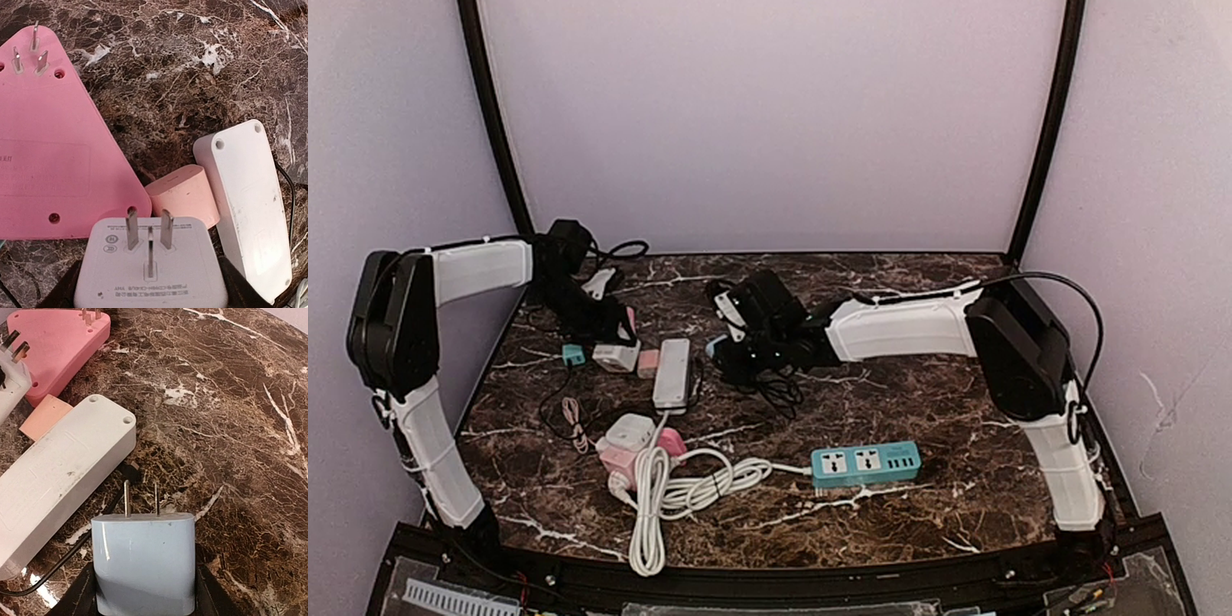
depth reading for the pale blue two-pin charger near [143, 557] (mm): 75
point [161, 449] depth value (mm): 179
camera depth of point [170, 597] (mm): 73
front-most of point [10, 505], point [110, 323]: point [10, 505]
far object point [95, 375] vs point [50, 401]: point [95, 375]
